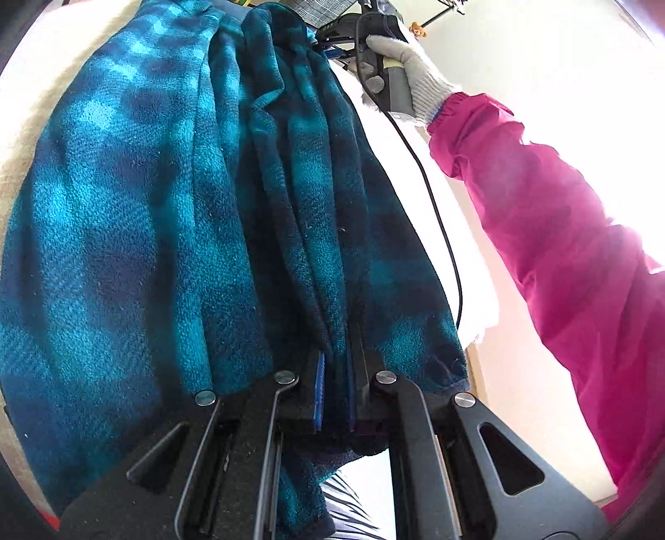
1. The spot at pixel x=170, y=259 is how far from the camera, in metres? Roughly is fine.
0.08 metres
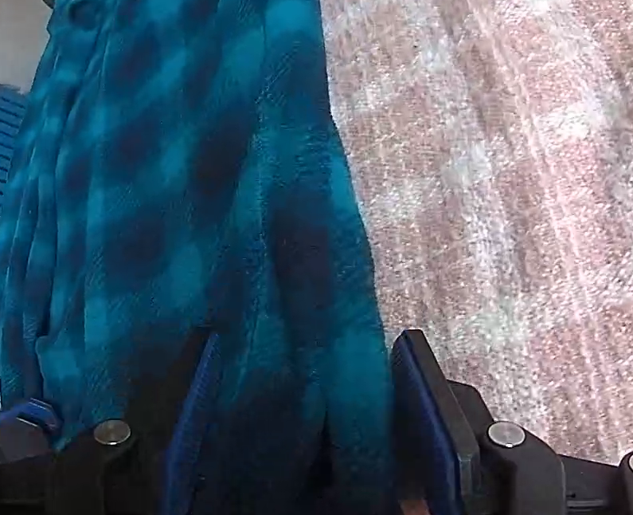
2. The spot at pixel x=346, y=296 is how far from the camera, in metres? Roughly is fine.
0.13 metres
